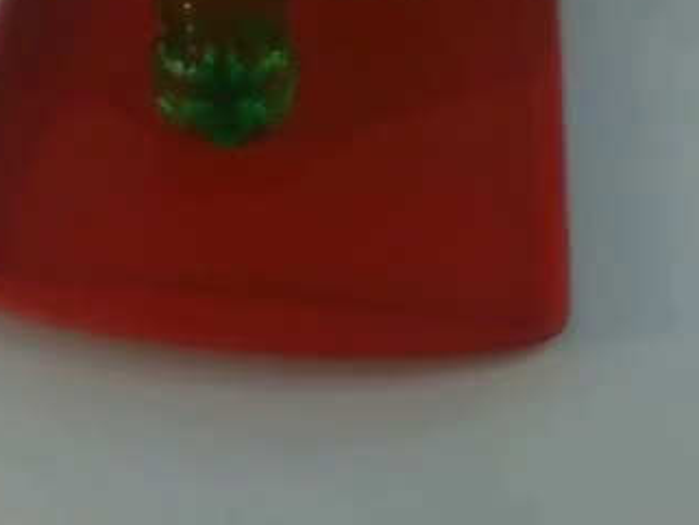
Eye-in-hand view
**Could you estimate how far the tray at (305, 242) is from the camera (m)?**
~0.535 m

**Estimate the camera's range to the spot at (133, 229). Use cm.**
~53.3 cm

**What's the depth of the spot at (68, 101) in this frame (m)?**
~0.582 m

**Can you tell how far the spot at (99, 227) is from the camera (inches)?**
~21.0 in

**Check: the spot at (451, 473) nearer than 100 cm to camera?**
Yep

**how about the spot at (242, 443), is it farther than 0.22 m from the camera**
Yep

